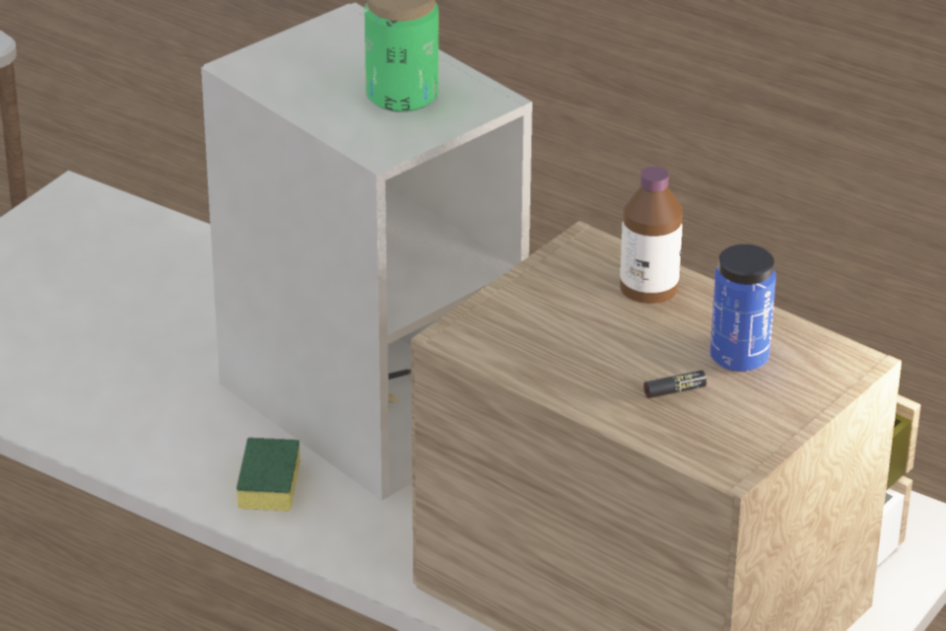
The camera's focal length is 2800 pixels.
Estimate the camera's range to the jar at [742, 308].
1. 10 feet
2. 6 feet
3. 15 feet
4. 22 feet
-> 1
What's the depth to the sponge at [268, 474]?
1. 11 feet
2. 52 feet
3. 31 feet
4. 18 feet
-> 1
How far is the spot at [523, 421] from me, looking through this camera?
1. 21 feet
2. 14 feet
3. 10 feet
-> 3
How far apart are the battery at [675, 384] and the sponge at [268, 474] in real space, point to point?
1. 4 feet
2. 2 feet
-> 2
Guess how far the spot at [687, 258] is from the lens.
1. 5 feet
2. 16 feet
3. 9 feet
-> 2
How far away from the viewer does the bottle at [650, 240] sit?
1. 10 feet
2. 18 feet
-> 1
